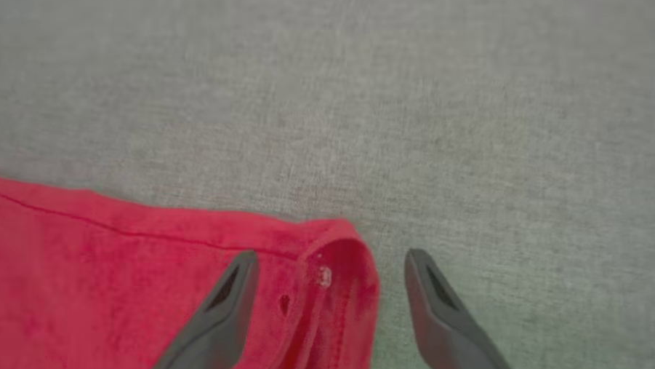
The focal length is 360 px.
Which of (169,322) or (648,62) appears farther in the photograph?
(648,62)

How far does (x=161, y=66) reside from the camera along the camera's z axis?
189 millimetres

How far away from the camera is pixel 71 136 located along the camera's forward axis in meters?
0.17

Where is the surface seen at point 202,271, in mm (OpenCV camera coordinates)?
(-48, 33, 134)

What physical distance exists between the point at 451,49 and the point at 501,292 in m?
0.12

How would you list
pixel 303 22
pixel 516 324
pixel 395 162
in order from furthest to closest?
pixel 303 22, pixel 395 162, pixel 516 324

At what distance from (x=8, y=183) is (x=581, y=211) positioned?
244 millimetres

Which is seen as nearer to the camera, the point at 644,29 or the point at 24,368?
the point at 24,368

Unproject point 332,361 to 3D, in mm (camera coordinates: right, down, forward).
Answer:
(2, 60, 117)

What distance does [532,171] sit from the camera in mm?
146

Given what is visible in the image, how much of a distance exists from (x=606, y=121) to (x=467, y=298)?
100mm

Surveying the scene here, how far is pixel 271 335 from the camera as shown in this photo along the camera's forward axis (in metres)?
0.12

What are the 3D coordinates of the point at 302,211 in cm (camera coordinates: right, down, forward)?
(-1.0, 1.1, 14.6)

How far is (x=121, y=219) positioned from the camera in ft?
0.48

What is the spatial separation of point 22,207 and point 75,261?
40mm

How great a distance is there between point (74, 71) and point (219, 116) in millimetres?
93

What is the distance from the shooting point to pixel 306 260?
0.13 metres

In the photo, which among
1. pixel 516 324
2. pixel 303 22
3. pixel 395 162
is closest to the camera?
pixel 516 324

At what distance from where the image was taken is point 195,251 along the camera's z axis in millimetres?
138

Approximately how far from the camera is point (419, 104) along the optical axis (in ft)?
0.54

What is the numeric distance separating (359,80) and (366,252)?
0.280ft

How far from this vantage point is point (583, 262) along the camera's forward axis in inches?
5.06
